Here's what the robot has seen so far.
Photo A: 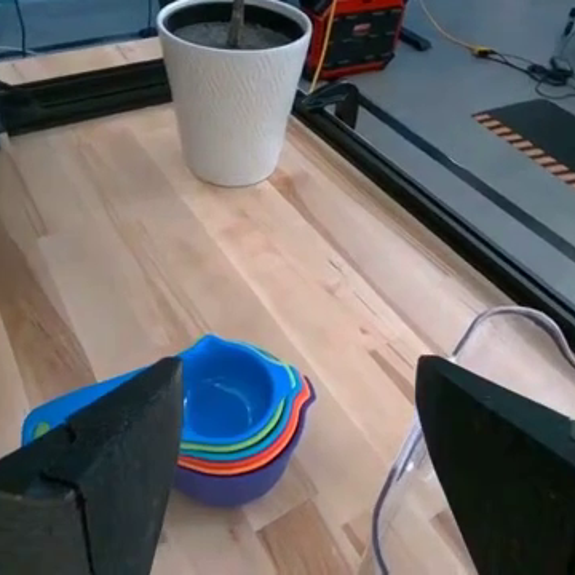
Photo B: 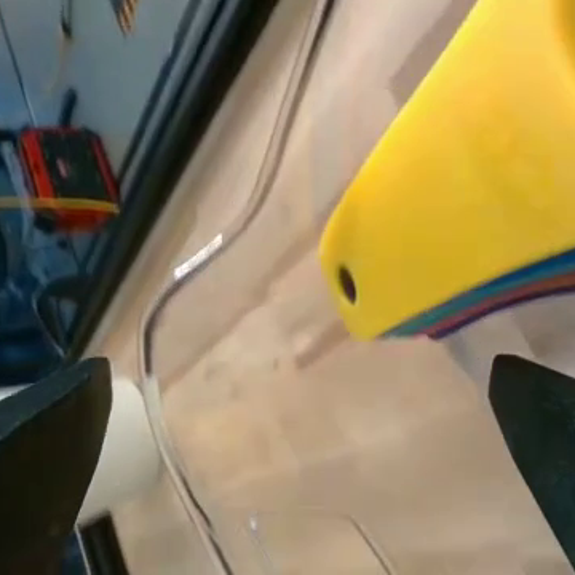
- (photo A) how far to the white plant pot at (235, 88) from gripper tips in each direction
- 1.2 inches left, 2.3 inches up and 14.0 inches forward
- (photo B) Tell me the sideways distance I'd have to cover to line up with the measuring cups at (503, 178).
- 1.1 inches right
